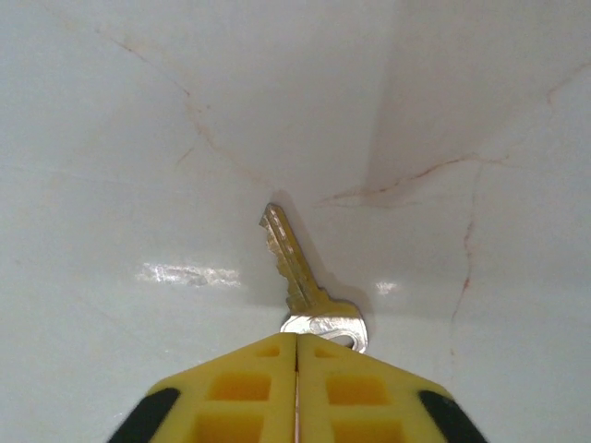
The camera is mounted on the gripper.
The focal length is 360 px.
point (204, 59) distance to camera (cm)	8.7
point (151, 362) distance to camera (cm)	12.0
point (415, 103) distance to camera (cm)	8.7
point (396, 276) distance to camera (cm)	10.2
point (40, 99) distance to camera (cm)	9.3
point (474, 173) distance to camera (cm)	9.1
